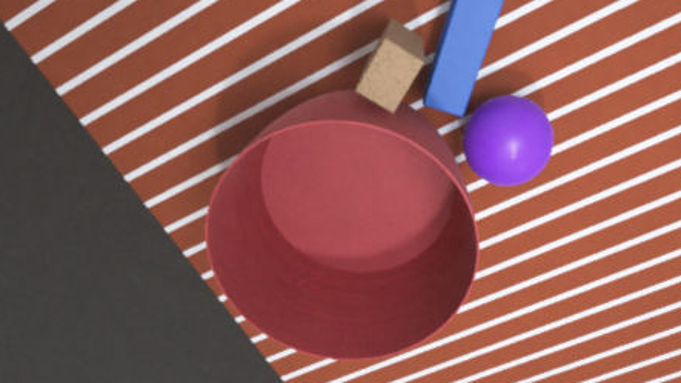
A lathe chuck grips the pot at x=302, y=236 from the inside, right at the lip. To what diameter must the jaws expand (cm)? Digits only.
18
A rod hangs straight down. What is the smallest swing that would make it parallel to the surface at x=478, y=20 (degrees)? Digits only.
90
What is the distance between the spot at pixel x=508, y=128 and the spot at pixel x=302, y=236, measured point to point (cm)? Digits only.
21
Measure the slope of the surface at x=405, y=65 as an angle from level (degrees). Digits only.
0
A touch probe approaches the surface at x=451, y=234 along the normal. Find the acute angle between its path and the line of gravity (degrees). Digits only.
82
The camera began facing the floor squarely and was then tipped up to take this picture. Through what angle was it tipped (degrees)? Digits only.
25
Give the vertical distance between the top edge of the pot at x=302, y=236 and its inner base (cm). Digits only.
11
